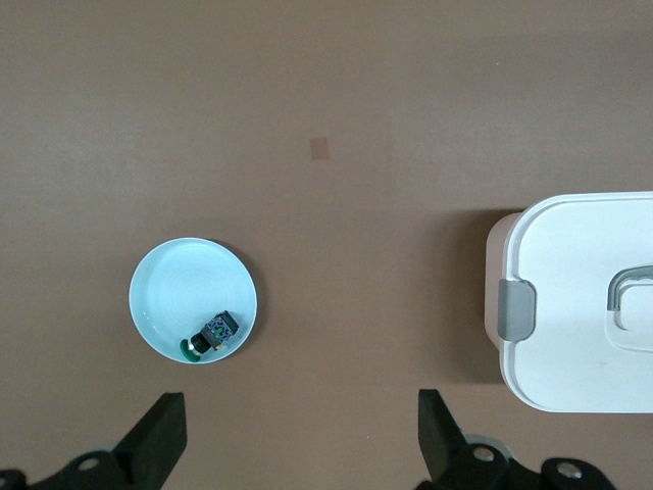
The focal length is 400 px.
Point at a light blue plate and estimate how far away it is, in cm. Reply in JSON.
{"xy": [189, 280], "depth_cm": 57.6}
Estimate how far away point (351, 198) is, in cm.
55.4
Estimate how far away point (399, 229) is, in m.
0.556
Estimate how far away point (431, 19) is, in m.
0.521
